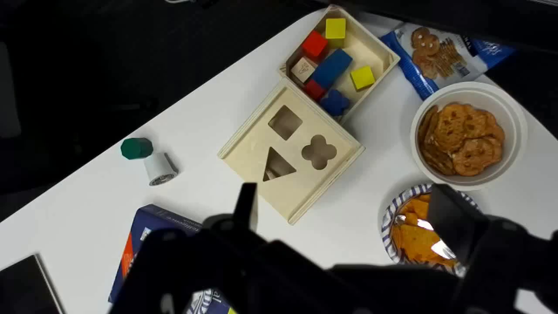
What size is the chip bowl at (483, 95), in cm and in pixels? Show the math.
True size ≈ 15.5 cm
Edges: (423, 172), (511, 97)
Apparent size = √((511 − 423)² + (172 − 97)²) = 116 px
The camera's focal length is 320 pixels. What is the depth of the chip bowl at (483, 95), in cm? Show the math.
Distance from the camera = focal length × true size ÷ apparent size = 320 × 15.5 ÷ 116 = 42.8 cm
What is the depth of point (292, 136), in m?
0.468
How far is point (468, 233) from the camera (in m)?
0.127
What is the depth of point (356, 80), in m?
0.499
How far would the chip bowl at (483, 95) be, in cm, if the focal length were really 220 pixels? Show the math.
Distance from the camera = focal length × true size ÷ apparent size = 220 × 15.5 ÷ 116 = 29.4 cm
